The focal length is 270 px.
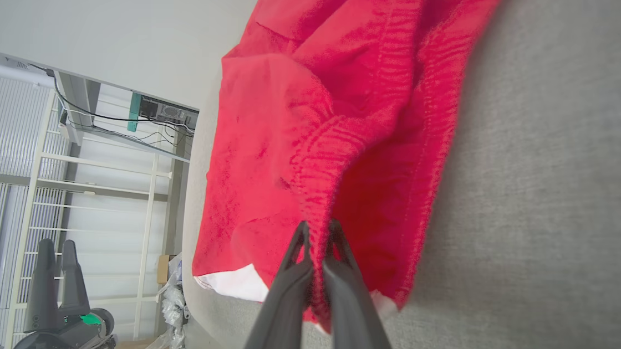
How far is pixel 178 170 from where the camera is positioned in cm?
199.5

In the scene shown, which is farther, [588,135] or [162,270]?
[162,270]

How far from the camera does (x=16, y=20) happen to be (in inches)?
26.68

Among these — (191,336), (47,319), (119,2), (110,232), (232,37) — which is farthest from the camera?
(110,232)

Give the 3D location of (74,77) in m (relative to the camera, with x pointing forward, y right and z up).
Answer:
(0.921, -0.803, 0.331)

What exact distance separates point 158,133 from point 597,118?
6.110 feet

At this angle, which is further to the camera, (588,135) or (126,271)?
(126,271)

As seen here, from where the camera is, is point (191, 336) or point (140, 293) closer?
point (191, 336)

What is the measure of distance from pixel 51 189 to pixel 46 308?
6.681ft

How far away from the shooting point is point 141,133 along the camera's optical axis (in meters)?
1.521

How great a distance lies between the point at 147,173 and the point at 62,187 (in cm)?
48.7

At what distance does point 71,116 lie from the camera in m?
1.113

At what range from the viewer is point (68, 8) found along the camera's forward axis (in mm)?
666

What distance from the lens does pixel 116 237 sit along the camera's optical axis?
1.914 meters

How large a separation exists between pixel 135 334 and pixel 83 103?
5.633ft

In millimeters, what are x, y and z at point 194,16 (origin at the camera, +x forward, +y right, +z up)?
(733, -309, 421)

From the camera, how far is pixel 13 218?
1560mm

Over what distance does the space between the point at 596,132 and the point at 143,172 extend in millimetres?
2283

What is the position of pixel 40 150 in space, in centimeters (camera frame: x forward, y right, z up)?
(163.0, -163.5, 14.7)

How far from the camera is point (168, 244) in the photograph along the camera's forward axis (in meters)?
2.029

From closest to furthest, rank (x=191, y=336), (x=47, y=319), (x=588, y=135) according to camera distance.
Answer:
(x=588, y=135)
(x=47, y=319)
(x=191, y=336)

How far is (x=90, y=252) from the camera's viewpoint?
183.3 cm

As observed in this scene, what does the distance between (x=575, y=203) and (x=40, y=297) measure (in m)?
0.355
